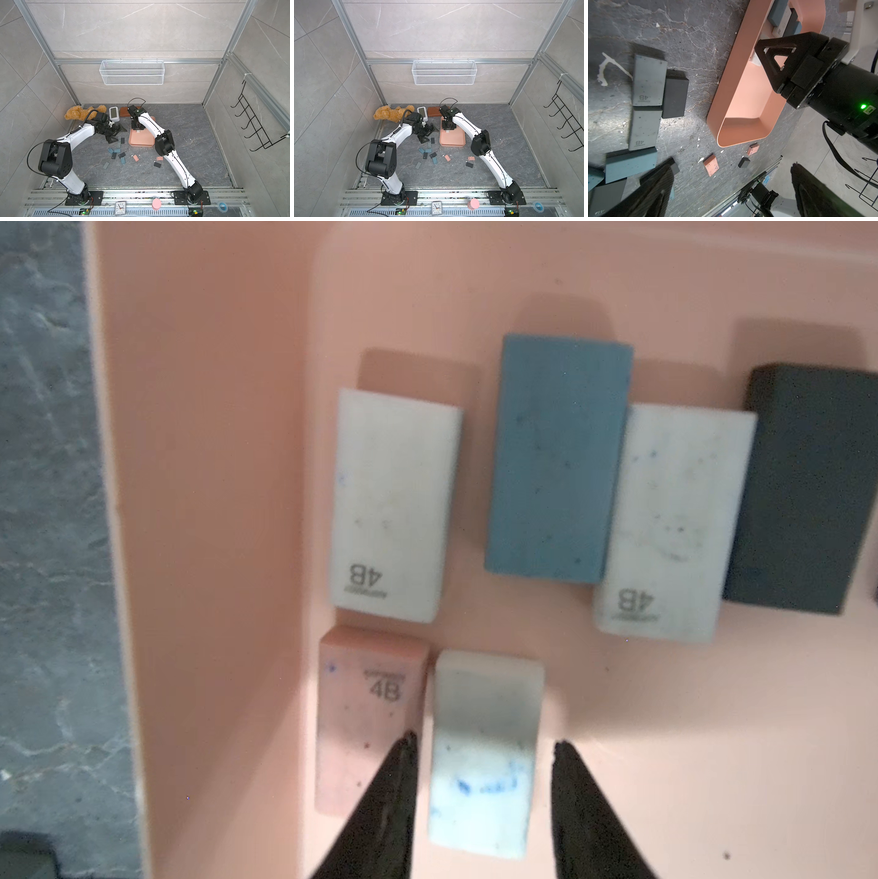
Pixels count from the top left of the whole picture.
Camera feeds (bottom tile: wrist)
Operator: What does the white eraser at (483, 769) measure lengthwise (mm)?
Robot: About 47 millimeters
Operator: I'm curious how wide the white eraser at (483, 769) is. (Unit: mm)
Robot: About 25 millimeters
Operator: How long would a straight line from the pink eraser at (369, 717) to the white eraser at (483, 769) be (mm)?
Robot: About 29 millimeters
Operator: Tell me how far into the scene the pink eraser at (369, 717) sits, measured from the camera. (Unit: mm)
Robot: About 99 millimeters
